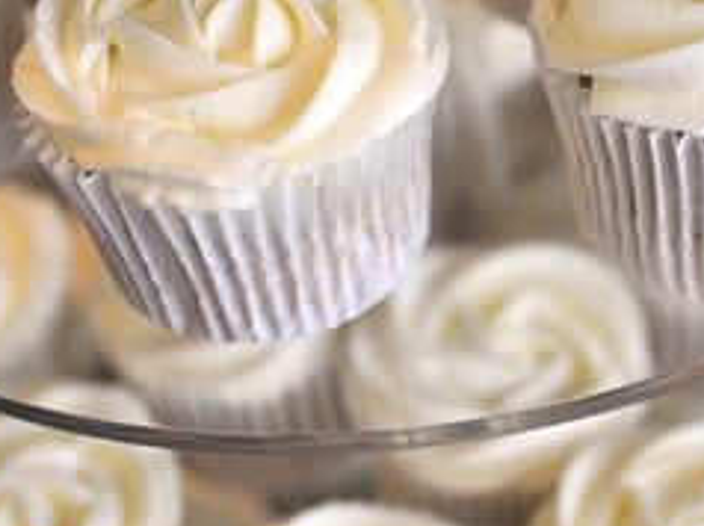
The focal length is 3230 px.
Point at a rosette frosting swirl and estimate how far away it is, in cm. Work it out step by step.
Location: (232, 48)
Endpoints: (16, 75), (439, 22)
Span in pixels = √((439 - 16)² + (75 - 22)²) = 426 px
Actual span ≈ 7.2 cm
Distance from the camera = focal length × actual span / span in pixels = 3230 × 7.2 / 426 = 54.6 cm
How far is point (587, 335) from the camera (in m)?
0.659
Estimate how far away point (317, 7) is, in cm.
55.2
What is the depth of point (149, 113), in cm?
53.1
